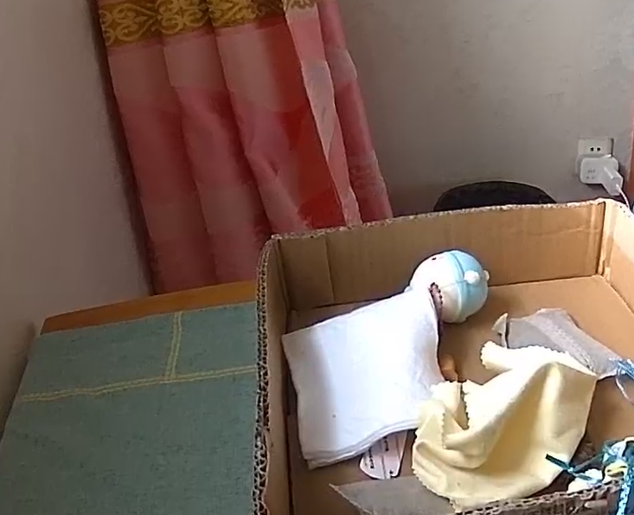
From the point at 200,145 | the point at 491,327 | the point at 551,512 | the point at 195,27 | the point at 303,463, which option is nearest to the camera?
the point at 551,512

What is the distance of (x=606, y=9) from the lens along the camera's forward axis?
1144 millimetres

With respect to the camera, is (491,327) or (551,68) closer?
(491,327)

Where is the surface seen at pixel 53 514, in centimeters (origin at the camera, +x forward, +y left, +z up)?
(32.9, 15.4, -14.3)

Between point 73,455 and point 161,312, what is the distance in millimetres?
151

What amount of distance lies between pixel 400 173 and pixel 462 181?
0.443 ft

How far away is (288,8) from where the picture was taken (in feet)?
2.580

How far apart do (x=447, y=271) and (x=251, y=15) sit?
1.700ft

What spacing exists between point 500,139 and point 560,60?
21.4 centimetres

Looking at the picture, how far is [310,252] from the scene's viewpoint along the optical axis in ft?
1.416

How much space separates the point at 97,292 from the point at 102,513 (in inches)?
15.13

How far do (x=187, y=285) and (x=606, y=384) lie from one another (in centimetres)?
65.7

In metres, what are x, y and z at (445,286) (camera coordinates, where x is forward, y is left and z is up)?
(0.395, -0.080, -0.017)

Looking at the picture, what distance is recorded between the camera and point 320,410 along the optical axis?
34.0 centimetres

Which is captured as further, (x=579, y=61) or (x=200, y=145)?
(x=579, y=61)

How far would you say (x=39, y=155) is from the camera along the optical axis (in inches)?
22.19

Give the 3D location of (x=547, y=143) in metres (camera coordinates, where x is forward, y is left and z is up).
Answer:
(1.294, -0.482, 0.256)

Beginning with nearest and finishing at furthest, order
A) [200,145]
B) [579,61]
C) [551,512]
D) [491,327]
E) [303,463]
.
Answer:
[551,512]
[303,463]
[491,327]
[200,145]
[579,61]

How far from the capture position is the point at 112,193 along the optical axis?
78.8 centimetres

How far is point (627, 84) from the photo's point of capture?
48.26 inches

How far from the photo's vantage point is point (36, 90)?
57.0 centimetres

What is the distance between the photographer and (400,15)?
1155 millimetres

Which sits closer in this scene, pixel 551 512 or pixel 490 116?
pixel 551 512
